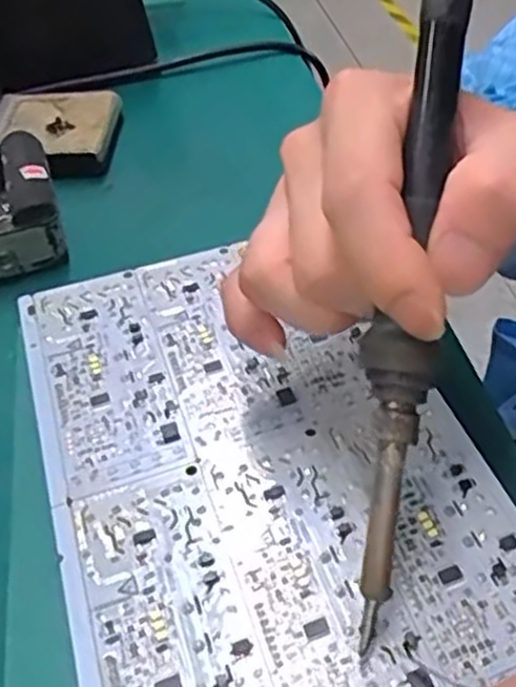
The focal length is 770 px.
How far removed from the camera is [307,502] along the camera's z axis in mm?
247

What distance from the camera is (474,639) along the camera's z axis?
0.213 m

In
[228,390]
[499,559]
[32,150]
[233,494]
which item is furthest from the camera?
[32,150]

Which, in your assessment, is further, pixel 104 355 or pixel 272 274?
pixel 104 355

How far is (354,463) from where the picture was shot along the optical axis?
25.6 cm

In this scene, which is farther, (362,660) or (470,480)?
(470,480)

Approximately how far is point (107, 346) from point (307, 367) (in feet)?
0.257

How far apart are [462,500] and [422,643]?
0.158 ft

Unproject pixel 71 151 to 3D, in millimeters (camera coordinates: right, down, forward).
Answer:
(-101, -105, 423)

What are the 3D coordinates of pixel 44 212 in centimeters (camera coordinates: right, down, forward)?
(-9.6, -6.0, 35.4)

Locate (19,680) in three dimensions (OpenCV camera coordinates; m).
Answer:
(-0.069, 0.098, 0.235)

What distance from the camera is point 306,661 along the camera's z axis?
213mm

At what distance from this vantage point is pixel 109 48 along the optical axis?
554mm

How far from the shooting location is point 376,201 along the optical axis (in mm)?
193

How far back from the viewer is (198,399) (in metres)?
0.279

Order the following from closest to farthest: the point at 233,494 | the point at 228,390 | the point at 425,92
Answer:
the point at 425,92, the point at 233,494, the point at 228,390

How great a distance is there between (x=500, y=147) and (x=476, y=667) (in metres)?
0.140

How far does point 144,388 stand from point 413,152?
0.441 ft

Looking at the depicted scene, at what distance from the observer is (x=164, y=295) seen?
1.044 ft

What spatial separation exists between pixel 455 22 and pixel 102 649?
0.199m

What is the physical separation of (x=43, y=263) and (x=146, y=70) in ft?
0.619

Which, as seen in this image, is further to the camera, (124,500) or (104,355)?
(104,355)

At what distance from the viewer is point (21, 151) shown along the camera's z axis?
38.9cm
